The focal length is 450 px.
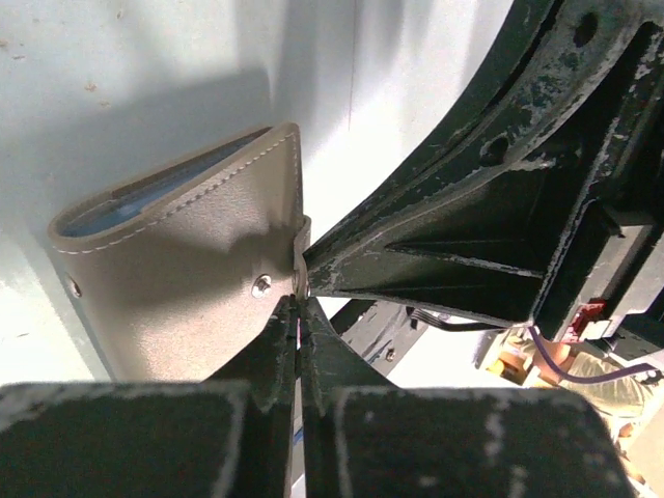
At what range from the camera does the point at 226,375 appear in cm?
8.3

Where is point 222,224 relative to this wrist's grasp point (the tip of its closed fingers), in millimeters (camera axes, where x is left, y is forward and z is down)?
(21, -23, -26)

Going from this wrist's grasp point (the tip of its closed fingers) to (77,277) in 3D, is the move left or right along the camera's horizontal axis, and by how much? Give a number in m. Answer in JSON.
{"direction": "left", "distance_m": 0.049}

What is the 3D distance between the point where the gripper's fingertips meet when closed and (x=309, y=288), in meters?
0.013

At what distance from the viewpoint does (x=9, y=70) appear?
0.268 feet

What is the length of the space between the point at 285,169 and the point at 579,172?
8.1cm

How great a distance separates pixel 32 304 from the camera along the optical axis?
0.106 m

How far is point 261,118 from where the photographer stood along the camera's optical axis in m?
0.141

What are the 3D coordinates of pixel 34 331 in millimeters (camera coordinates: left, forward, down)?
(76, 110, 21)

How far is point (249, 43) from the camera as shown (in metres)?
0.124

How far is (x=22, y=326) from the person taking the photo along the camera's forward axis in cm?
10.7

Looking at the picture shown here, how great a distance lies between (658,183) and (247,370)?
0.370 feet

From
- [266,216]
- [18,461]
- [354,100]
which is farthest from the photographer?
[354,100]

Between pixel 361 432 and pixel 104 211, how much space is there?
95mm

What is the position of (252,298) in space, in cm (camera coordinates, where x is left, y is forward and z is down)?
(2.8, 15.4, 1.7)

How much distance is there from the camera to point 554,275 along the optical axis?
0.141m

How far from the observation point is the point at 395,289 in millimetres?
164

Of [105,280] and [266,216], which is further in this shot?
[266,216]

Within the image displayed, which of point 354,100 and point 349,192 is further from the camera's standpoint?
point 349,192

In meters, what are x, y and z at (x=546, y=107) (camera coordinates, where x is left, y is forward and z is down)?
(-0.052, 0.111, -0.034)

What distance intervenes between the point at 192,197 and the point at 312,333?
46 mm

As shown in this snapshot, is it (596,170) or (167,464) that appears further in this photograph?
(596,170)

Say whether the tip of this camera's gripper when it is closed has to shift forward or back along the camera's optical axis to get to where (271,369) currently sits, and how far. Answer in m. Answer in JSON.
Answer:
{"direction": "back", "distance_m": 0.064}

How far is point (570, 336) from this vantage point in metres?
0.148

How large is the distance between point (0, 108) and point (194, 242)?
5.2cm

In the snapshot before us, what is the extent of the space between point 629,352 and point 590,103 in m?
0.272

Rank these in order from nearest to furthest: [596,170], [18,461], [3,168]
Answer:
[18,461], [3,168], [596,170]
